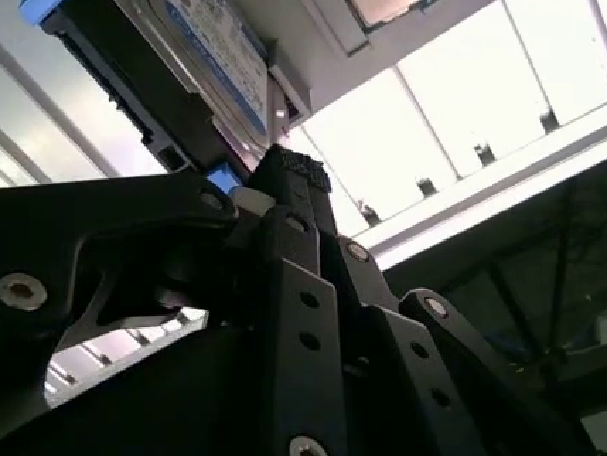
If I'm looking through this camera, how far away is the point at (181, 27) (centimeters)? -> Around 18.2 centimeters.
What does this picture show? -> A black robot gripper reaches up toward a metal device with a blue-and-white label in a black frame, with bright slatted panels behind it.
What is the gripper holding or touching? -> Its fingertips appear to be at the end of the labelled metal device or its black frame.
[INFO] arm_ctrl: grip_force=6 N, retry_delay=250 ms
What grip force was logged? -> 6 N
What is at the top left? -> A labelled metal device in a black frame
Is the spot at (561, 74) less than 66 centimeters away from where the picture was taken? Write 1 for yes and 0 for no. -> 1
